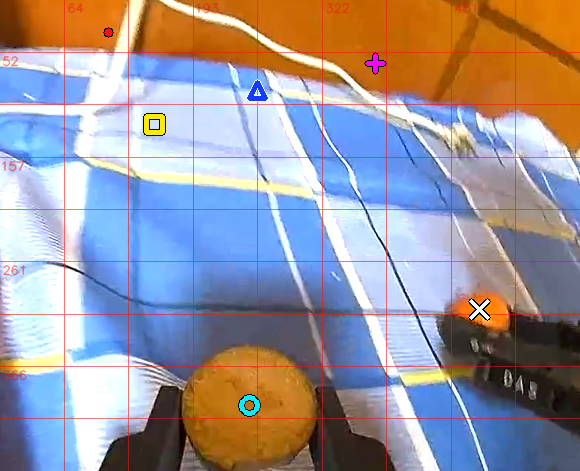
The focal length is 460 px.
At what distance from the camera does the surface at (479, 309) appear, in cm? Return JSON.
{"value_cm": 26.0}

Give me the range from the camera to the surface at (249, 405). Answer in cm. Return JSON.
{"value_cm": 10.4}

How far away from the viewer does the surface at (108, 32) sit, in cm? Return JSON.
{"value_cm": 42.1}

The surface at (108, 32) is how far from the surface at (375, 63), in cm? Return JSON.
{"value_cm": 31.2}

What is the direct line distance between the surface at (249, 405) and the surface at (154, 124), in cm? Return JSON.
{"value_cm": 28.5}

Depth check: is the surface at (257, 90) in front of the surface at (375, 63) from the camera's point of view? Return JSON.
{"value": true}

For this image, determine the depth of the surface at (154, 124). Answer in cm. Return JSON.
{"value_cm": 33.9}

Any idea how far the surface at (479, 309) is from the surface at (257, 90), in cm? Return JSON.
{"value_cm": 29.2}

